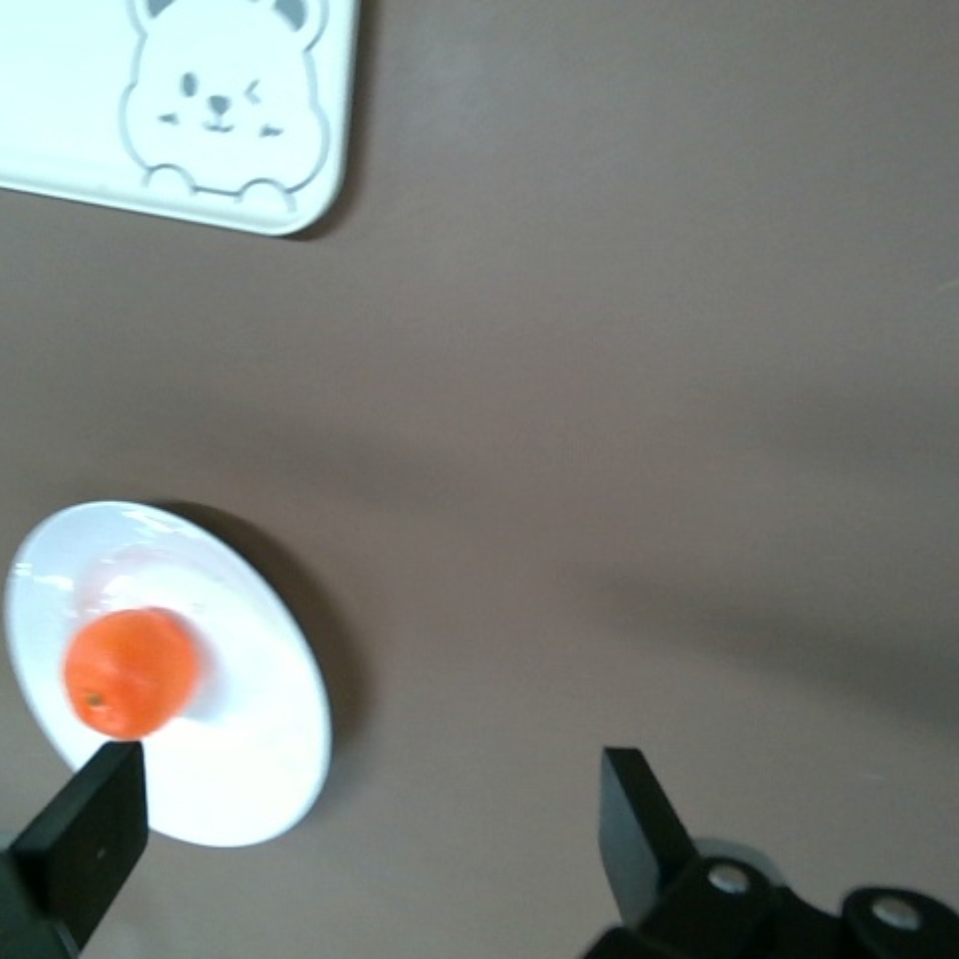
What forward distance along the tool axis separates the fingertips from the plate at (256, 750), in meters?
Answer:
around 0.289m
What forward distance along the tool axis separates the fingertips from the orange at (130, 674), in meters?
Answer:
around 0.252m
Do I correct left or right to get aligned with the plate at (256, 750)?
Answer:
left
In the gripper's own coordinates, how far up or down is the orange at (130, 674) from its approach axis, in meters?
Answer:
0.075m down
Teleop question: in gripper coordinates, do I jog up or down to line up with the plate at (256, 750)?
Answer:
down
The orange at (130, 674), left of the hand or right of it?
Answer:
left
